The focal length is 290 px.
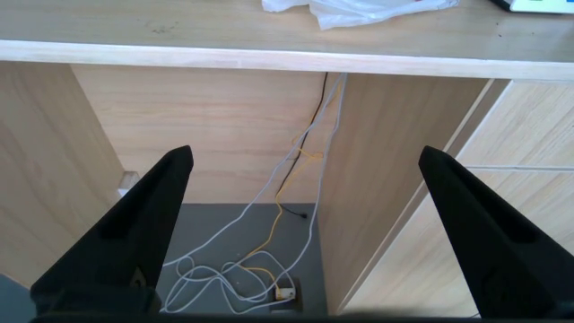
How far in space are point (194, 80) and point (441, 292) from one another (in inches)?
33.81

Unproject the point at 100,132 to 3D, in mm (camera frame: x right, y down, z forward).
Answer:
(-573, -114, 928)

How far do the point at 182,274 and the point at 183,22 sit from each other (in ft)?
3.239

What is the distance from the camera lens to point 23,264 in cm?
67.5

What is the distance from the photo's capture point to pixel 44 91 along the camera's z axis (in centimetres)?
70.5

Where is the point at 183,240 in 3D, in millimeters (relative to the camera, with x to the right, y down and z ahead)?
(-380, 276, 1138)

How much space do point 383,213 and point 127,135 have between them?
2.745 feet

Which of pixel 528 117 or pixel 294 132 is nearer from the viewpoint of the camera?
pixel 528 117

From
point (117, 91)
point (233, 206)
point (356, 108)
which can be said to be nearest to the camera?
point (356, 108)

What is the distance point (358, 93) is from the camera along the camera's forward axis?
70.8 centimetres

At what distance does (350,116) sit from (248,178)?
1.676 ft

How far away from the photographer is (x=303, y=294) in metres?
1.047

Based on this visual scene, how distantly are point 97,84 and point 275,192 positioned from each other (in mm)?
704

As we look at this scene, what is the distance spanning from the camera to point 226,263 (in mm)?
1097

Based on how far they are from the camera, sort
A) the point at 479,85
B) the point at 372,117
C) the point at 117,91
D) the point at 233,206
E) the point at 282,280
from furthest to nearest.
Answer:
the point at 233,206, the point at 282,280, the point at 117,91, the point at 372,117, the point at 479,85

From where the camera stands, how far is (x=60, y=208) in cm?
76.1

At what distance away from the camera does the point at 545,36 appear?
0.895 ft

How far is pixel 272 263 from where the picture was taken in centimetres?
110.2

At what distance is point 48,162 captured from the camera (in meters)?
0.718

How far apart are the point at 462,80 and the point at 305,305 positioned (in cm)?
90.8

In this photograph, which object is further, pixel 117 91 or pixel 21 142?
pixel 117 91

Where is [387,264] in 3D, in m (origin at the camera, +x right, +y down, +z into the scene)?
(0.217, 0.196, 0.601)

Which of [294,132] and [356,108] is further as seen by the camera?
[294,132]
